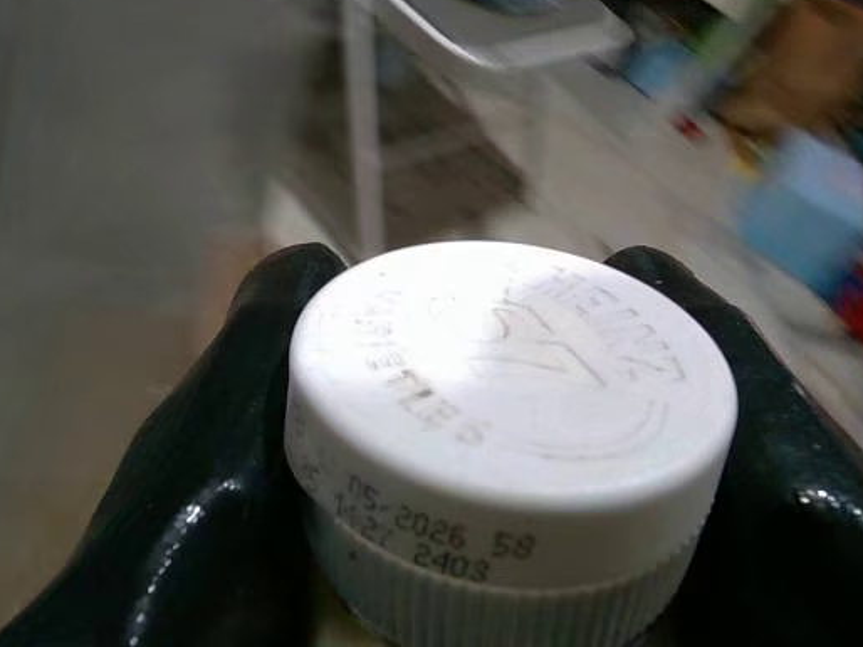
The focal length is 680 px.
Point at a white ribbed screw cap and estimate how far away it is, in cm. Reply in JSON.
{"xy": [507, 412], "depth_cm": 5.5}
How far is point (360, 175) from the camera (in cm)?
101.4
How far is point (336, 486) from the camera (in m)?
0.055
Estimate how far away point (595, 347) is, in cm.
6.2
